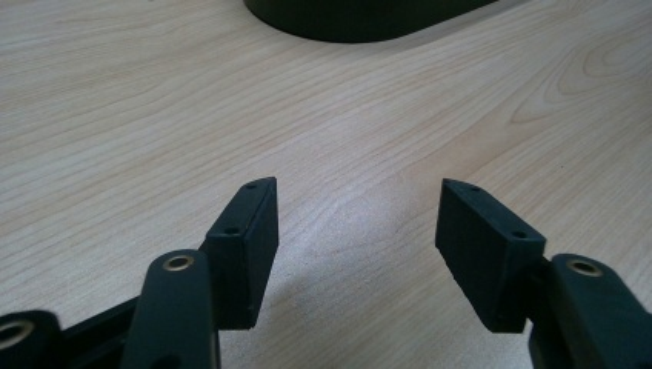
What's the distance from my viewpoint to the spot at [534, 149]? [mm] Approx. 162 mm.
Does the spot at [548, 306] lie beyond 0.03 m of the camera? Yes.
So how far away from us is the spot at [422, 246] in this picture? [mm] Approx. 129 mm.
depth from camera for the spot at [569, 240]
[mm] Approx. 132 mm.
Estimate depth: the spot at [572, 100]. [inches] Approx. 7.3 in.
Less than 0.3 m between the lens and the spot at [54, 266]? Yes.
